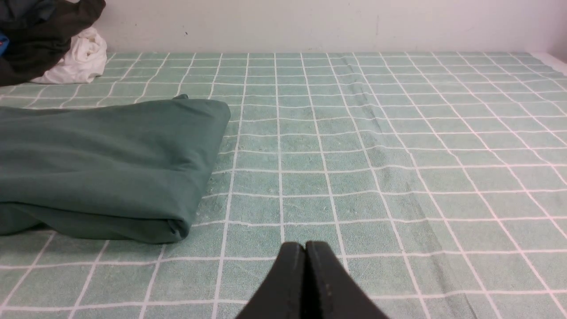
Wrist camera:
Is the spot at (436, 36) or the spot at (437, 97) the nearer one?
the spot at (437, 97)
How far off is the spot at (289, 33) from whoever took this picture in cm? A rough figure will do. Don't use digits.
seventy-three centimetres
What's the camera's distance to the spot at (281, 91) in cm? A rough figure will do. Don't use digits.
fifty-nine centimetres
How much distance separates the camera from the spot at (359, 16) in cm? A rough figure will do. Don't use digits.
seventy-one centimetres
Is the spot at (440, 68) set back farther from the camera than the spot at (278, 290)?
yes
